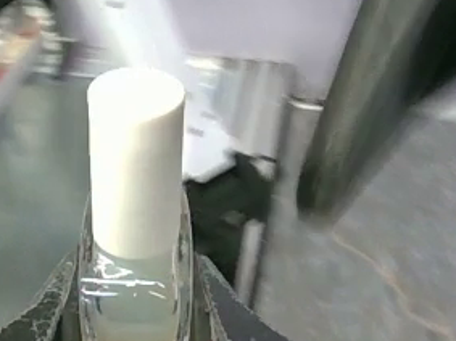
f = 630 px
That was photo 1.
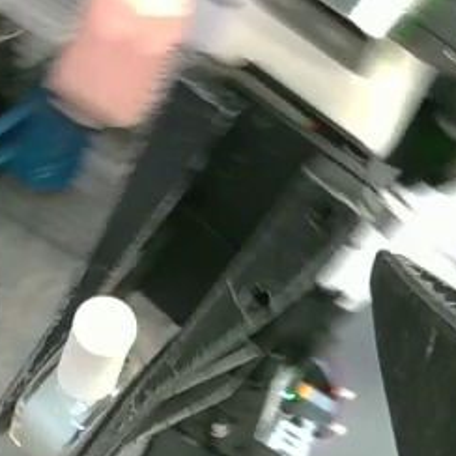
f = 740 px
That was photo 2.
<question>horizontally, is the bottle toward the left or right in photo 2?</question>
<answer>left</answer>
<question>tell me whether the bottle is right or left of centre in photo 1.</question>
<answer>left</answer>
